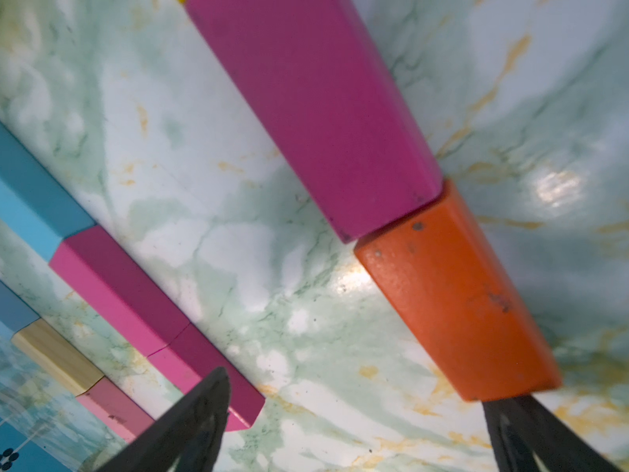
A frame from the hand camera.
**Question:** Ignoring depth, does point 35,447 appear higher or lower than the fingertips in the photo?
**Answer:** Lower.

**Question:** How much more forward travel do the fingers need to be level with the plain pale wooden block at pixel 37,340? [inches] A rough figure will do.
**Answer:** 3 in.

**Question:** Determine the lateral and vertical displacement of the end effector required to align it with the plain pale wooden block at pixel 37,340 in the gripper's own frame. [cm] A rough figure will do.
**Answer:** Left 22 cm, down 6 cm.

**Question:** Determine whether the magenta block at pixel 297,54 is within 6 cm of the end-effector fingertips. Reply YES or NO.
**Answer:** NO.

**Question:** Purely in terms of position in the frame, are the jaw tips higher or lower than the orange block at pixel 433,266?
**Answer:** Lower.

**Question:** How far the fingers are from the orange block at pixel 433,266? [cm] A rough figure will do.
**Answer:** 6 cm.

